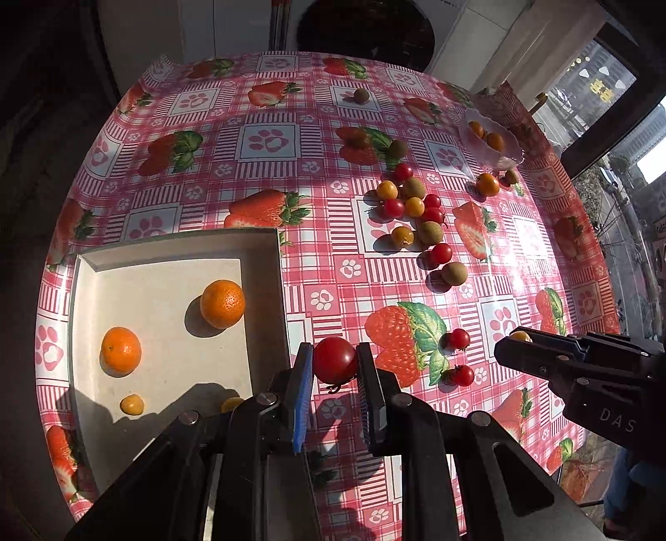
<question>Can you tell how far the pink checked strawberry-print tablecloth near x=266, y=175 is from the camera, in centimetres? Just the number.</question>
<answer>25.7</answer>
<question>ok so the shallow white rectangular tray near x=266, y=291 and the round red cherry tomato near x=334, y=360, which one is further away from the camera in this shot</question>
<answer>shallow white rectangular tray</answer>
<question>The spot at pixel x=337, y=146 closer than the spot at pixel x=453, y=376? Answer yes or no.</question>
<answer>No</answer>
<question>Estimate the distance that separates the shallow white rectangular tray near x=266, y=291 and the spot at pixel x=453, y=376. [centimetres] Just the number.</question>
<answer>19.3</answer>
